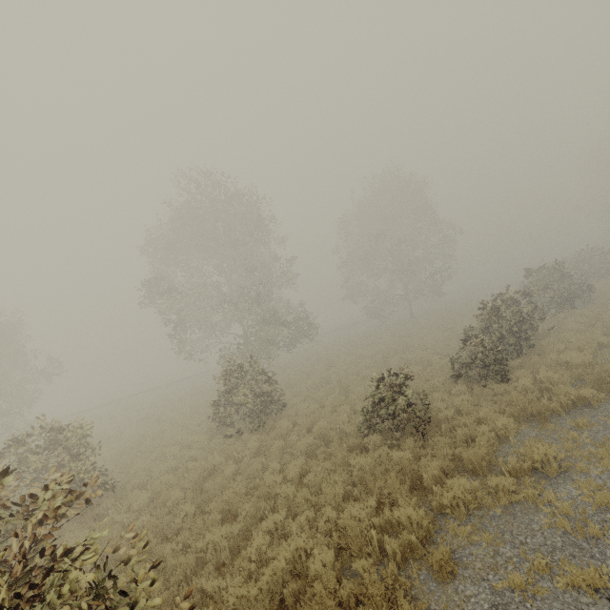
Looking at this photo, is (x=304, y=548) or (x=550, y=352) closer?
(x=304, y=548)

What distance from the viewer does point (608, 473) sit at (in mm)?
6000

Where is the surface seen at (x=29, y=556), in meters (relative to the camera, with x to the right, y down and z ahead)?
(-4.43, 4.03, 4.89)

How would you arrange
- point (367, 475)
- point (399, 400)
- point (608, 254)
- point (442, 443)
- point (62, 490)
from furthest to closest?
point (608, 254), point (399, 400), point (442, 443), point (367, 475), point (62, 490)

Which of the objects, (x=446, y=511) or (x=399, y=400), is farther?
(x=399, y=400)

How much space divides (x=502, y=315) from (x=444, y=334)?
9.68 meters

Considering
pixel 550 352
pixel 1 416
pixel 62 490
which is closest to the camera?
pixel 62 490

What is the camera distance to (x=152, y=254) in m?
25.5

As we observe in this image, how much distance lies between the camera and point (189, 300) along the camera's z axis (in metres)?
23.8

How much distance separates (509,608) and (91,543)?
5.78 meters

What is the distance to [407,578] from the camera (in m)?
5.02

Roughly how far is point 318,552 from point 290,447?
5925 mm

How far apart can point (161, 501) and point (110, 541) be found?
5222 mm

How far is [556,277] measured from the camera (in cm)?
2222

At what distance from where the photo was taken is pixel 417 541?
5359mm

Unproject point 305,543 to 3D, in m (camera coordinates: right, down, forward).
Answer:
(0.01, 4.77, 6.10)

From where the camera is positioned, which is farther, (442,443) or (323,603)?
(442,443)

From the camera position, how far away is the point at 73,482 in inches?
404

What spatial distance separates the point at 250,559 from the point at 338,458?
3338 mm

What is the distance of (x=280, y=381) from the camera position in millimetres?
24188
